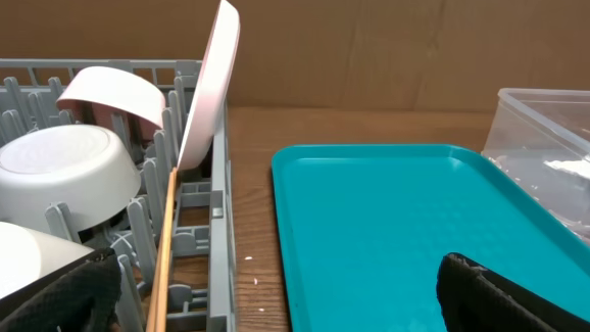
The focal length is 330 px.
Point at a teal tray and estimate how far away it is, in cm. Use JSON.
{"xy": [385, 205], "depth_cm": 38.7}
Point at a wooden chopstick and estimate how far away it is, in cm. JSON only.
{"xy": [160, 274], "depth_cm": 23.8}
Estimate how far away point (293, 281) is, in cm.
28.1
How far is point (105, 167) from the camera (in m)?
0.268
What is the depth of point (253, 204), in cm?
37.9
